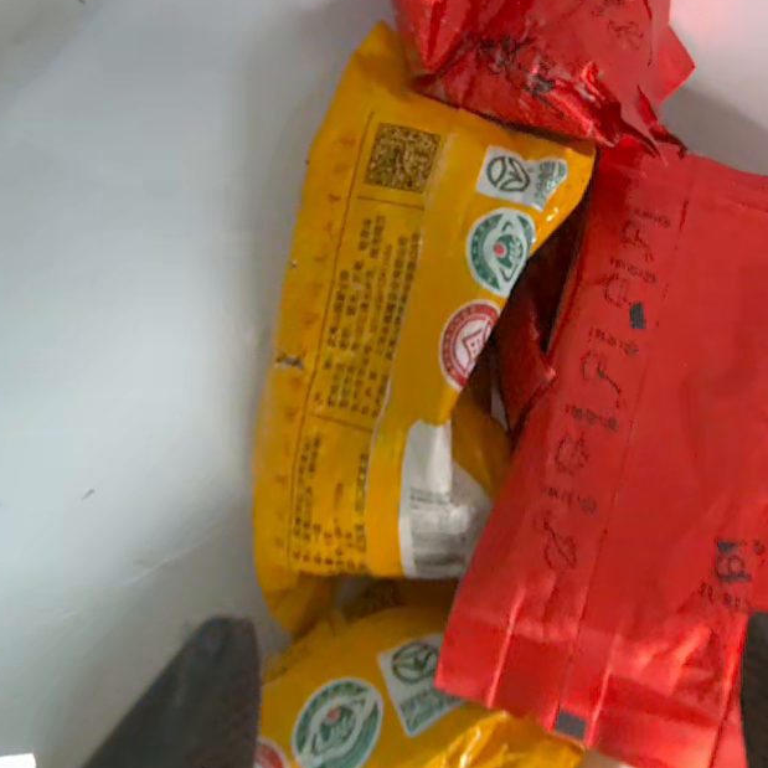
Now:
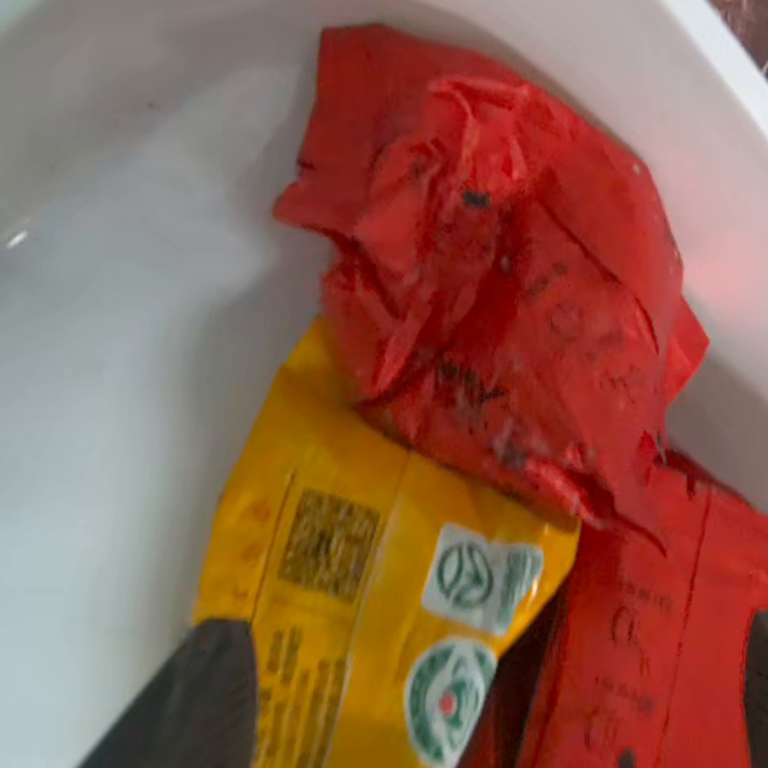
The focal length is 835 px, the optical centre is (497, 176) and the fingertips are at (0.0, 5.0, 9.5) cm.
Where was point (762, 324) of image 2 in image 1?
[736, 46]
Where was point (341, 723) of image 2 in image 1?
[419, 274]
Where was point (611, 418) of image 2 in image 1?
[617, 54]
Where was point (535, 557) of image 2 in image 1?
[561, 165]
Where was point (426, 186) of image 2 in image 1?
out of view
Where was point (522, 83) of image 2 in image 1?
out of view
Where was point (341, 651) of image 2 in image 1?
[416, 227]
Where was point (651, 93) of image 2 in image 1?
out of view
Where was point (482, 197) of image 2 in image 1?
out of view
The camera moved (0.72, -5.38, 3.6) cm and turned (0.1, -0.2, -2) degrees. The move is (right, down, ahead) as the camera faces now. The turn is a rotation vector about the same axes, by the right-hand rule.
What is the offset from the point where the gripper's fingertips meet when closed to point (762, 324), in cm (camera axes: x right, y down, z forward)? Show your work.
Match in image 1: (736, 46)
Lens distortion: small
Corrected for the turn = (736, 46) rotated by (-0.1, 0.2, 2) degrees = (743, 56)
Shift in y = 56 − 324 = -268 px
Pixels from centre = 56 − 176 = -120 px
Depth = (focal length × move down − pixels from centre × move ahead) / shift = (835 × (-5.38) − (-120) × 3.6) / (-268) = (-4492.3 − (-432)) / (-268) = -4060.3 / (-268) = 15.2 cm
Right of the camera ≈ 4.8 cm
Down from the camera ≈ 2.5 cm
From the fingertips = (right, down, depth) − fingertips = (4.8, 2.5, 15.2) − (0.0, 5.0, 9.5) = (4.8, -2.5, 5.7) cm
Would the fingertips close on that exact spot? no
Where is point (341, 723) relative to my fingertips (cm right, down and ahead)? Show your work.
Match in image 1: (419, 274)
Lens distortion: small
Corrected for the turn = (419, 274) rotated by (-0.1, 0.2, 2) degrees = (419, 273)
Shift in y = 273 − 723 = -450 px
Pixels from centre = 273 − 176 = 97 px
Depth = (focal length × move down − pixels from centre × move ahead) / shift = (835 × (-5.38) − 97 × 3.6) / (-450) = (-4492.3 − 349.2) / (-450) = -4841.5 / (-450) = 10.8 cm
Right of the camera ≈ -2.0 cm
Down from the camera ≈ 6.6 cm
From the fingertips = (right, down, depth) − fingertips = (-2.0, 6.6, 10.8) − (0.0, 5.0, 9.5) = (-2.0, 1.6, 1.3) cm
Would the fingertips close on that exact spot? no
